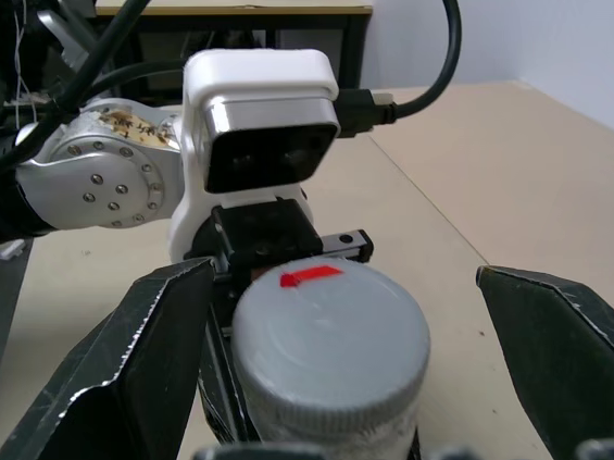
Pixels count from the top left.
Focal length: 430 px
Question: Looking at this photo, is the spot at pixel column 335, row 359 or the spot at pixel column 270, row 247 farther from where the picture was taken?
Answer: spot at pixel column 270, row 247

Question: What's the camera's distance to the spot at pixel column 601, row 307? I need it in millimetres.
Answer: 71

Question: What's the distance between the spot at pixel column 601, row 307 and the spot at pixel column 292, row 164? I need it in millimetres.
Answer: 98

